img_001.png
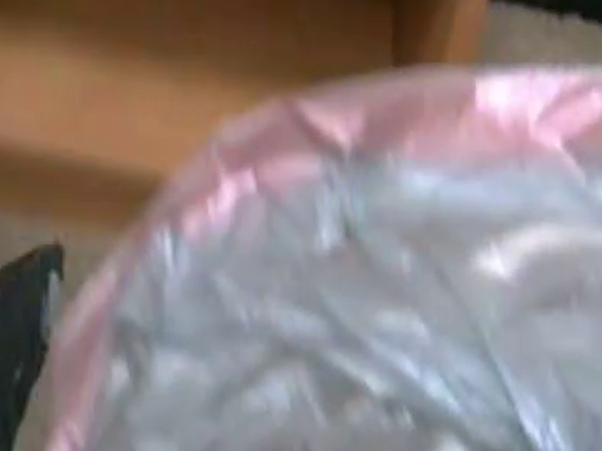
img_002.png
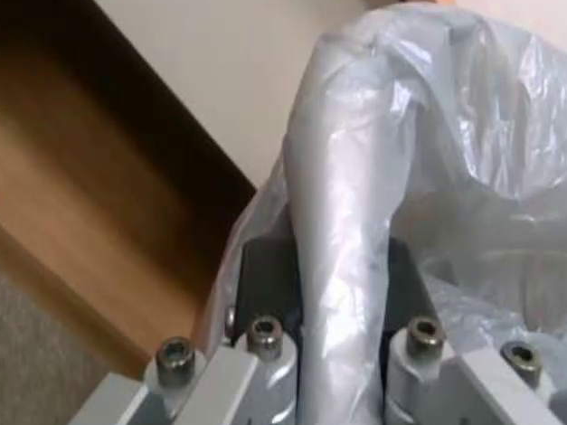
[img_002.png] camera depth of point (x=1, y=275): 0.428 m
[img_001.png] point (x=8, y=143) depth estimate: 0.455 m
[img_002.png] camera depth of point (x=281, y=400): 0.092 m
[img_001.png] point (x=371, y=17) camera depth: 0.567 m
